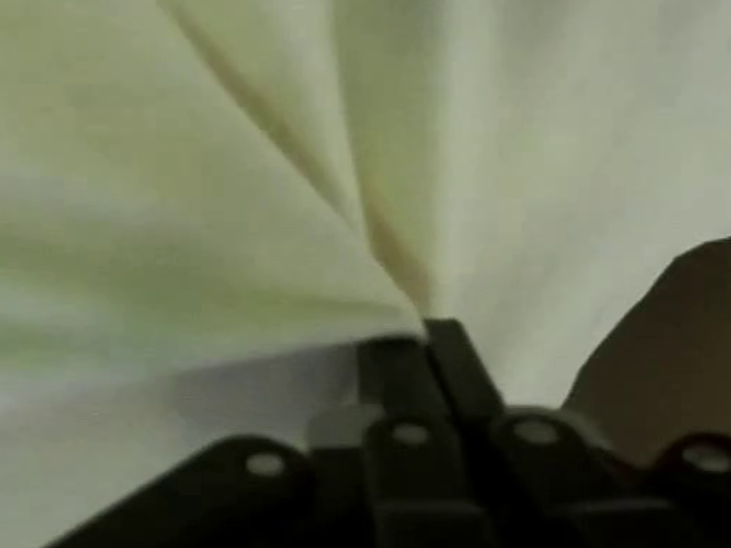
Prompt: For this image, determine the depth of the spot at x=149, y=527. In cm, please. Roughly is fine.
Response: Somewhere near 11 centimeters.

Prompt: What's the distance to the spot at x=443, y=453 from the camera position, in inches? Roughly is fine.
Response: The camera is 5 inches from the spot at x=443, y=453.

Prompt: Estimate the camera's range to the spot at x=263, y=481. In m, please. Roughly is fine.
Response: The spot at x=263, y=481 sits about 0.12 meters away.

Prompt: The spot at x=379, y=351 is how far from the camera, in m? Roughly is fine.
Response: Its depth is about 0.16 meters.

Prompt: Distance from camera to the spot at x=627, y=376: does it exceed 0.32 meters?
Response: Yes

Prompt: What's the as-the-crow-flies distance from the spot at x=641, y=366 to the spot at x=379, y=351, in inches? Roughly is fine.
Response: approx 20 inches

